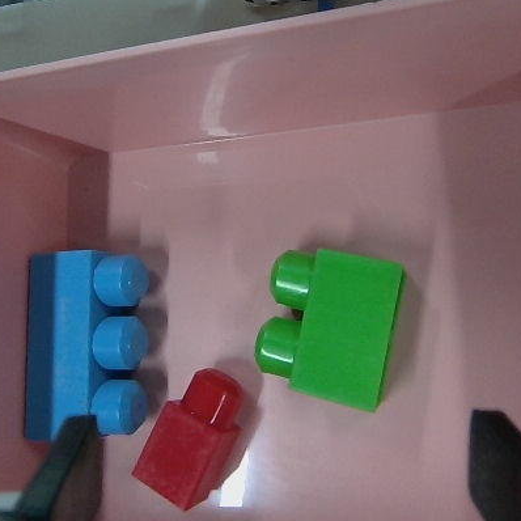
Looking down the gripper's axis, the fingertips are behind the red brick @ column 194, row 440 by 11 cm.
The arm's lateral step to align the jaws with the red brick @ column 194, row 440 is 3 cm to the left.
